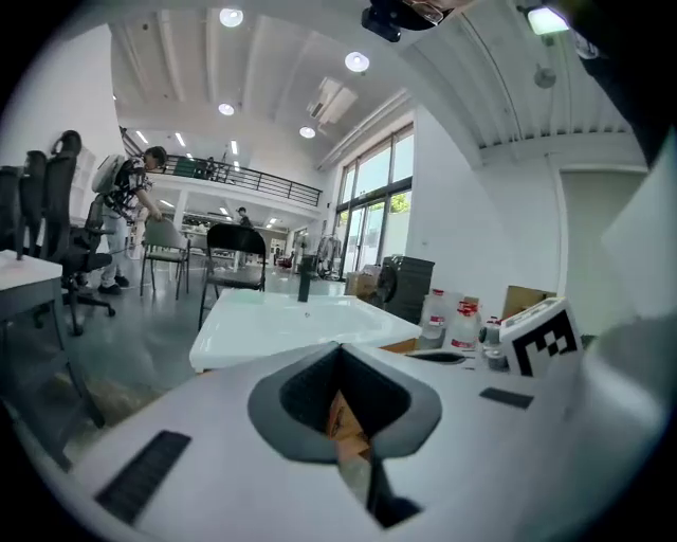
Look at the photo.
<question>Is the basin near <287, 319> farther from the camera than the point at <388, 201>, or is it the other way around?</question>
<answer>My answer is the point at <388, 201>.</answer>
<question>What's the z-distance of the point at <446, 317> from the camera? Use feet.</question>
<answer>About 4.9 feet from the camera.</answer>
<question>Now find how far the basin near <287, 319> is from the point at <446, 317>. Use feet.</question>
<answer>The distance is about 5.7 feet.</answer>
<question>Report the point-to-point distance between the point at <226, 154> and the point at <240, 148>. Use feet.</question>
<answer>About 2.1 feet, straight-line.</answer>
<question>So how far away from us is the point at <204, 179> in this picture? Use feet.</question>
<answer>I'd estimate 13.6 feet.</answer>
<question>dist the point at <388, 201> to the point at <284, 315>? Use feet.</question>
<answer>Around 12.7 feet.</answer>
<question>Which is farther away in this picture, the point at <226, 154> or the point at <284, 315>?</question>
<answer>It would be the point at <226, 154>.</answer>
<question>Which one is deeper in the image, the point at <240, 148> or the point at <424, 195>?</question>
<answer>I think the point at <240, 148>.</answer>
